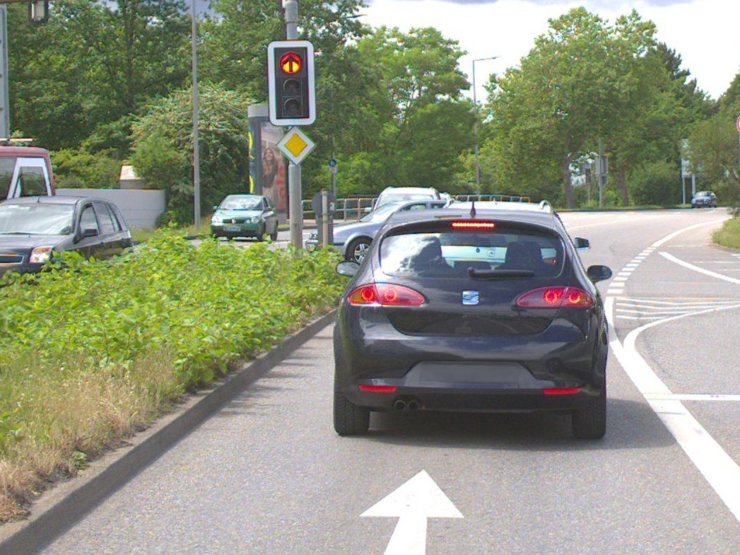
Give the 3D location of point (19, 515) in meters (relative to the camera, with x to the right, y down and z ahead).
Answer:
(-1.50, 1.01, 10.45)

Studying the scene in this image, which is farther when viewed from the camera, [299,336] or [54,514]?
[299,336]

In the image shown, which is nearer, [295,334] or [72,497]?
[72,497]

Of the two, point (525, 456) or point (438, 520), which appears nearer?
point (438, 520)

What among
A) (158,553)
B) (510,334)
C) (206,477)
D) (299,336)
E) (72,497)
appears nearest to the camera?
(158,553)

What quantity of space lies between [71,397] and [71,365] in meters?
1.60

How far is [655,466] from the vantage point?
562 inches

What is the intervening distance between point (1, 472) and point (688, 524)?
328cm

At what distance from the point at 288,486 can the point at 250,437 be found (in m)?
2.50

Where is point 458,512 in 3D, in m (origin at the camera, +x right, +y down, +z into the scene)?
(0.44, 1.16, 12.10)

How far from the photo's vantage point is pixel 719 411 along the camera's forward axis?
58.9 feet

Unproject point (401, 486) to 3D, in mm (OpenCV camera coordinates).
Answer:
(169, 1123, 13100)

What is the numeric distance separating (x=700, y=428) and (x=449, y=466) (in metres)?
3.17

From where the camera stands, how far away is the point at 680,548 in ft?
35.5

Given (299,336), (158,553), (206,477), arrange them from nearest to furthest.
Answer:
(158,553) < (206,477) < (299,336)

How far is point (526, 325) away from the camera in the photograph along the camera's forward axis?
1450 centimetres

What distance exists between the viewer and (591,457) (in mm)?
14824

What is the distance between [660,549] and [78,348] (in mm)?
6126

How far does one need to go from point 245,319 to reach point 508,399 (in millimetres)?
5991

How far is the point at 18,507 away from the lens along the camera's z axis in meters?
10.5

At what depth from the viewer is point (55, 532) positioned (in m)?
10.5

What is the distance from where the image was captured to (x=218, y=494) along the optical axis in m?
12.8

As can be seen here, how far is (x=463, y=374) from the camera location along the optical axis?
14.6 metres
